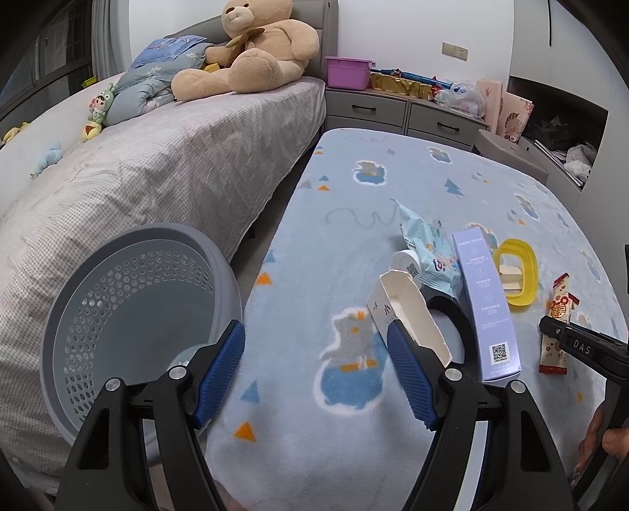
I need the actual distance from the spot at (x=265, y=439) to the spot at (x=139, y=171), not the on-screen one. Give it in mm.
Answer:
450 millimeters
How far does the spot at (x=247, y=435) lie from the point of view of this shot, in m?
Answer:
0.133 meters
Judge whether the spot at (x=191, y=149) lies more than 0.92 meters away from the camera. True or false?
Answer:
false
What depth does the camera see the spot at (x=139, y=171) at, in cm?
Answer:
32.5 centimeters
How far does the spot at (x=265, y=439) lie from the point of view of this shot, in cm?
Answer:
13.2 centimeters
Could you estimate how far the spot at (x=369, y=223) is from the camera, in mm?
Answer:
277 millimeters
